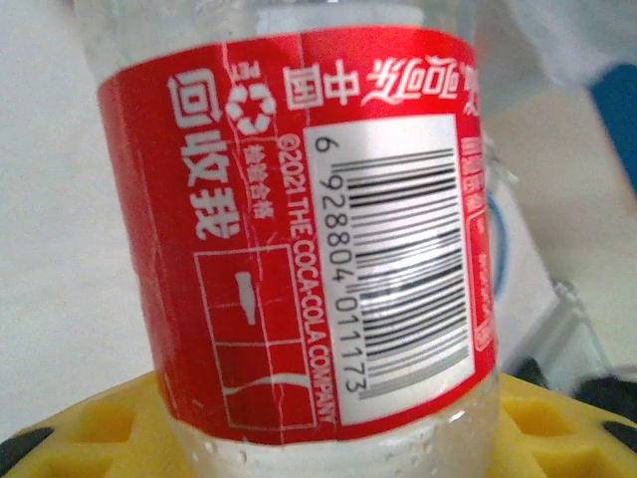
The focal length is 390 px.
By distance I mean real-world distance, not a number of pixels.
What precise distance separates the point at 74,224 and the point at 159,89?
241 millimetres

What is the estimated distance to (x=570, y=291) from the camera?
24.82 inches

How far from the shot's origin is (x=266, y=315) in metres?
0.05

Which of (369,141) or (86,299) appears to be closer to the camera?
(369,141)

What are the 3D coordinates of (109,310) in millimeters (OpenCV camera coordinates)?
(-133, 46, 247)

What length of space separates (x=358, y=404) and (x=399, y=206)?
0.089 feet

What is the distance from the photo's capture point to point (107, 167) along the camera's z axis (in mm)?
269

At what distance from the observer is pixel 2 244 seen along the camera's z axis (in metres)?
0.22

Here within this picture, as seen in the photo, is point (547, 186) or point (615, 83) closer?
point (615, 83)

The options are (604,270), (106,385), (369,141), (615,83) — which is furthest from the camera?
(604,270)

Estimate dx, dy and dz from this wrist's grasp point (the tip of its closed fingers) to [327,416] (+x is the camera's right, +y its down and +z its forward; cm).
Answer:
(0.0, -1.1, -4.1)

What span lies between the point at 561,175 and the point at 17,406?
694 mm

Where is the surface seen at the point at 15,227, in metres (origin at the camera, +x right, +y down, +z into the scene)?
(-0.180, -0.006, 0.230)

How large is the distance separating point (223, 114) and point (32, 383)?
0.24 metres

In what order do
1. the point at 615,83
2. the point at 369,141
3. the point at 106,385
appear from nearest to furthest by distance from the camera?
the point at 369,141 < the point at 106,385 < the point at 615,83

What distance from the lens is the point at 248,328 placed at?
0.05m

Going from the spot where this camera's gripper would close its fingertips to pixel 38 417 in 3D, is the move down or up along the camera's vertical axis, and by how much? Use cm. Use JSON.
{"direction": "down", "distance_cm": 6.4}

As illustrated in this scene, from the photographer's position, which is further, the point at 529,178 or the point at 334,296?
the point at 529,178

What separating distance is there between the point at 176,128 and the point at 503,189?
610 millimetres

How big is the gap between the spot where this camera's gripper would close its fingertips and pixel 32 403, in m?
0.21

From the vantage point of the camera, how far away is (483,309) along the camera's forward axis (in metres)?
0.06

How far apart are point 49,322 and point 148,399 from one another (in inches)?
8.02

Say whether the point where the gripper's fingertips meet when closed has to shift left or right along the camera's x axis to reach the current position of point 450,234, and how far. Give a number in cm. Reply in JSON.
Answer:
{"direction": "right", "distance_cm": 1.7}

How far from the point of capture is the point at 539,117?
23.47 inches

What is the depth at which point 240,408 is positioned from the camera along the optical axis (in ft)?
0.18

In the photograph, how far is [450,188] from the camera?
5.6cm

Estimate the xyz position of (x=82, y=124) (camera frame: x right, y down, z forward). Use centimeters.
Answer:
(-16.2, -7.8, 26.6)
